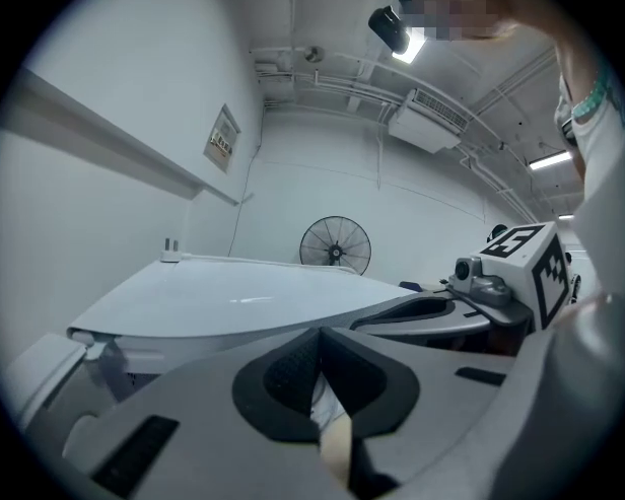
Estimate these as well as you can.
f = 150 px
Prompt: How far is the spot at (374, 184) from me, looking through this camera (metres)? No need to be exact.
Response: ~1.93 m.

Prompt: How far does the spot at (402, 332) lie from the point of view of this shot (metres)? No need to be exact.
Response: ~0.09 m.

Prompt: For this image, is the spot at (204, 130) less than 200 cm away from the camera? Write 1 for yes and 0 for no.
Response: 1

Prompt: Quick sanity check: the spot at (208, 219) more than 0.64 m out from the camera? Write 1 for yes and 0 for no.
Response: 1

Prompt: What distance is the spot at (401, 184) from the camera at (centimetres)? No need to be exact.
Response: ~196 cm.

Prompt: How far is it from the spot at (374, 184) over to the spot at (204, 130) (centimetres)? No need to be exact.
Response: ~200 cm.

